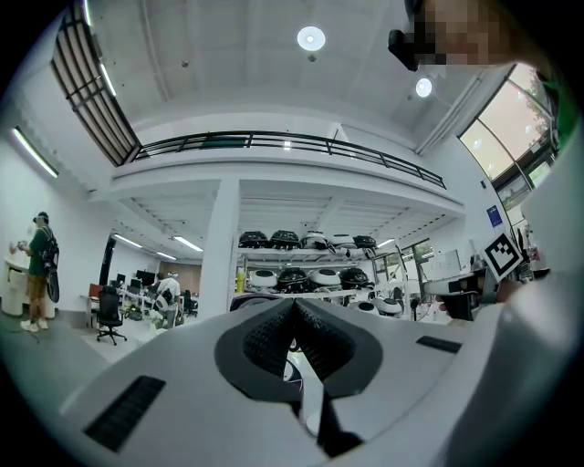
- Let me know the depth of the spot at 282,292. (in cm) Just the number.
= 125.9
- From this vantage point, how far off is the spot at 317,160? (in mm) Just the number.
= 1614
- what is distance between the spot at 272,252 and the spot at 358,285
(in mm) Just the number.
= 941
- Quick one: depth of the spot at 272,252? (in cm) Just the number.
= 132.4
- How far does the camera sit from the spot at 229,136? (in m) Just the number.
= 2.111
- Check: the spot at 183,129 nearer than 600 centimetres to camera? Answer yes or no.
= Yes
